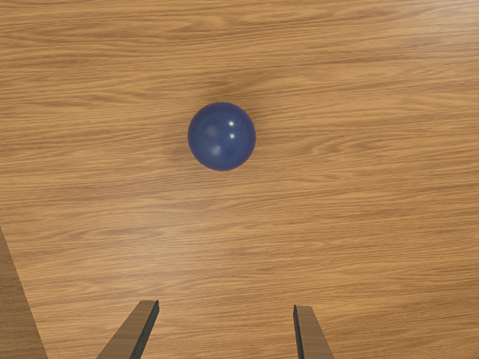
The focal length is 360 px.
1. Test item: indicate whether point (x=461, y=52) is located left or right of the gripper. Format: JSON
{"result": "right"}
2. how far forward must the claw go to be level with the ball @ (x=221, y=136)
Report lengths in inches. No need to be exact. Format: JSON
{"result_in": 8}
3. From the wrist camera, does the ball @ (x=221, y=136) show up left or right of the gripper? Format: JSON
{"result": "left"}
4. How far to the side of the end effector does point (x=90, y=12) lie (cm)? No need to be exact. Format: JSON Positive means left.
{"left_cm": 15}
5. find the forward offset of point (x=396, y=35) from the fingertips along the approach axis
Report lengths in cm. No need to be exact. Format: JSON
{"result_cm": 27}
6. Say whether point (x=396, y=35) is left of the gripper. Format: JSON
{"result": false}
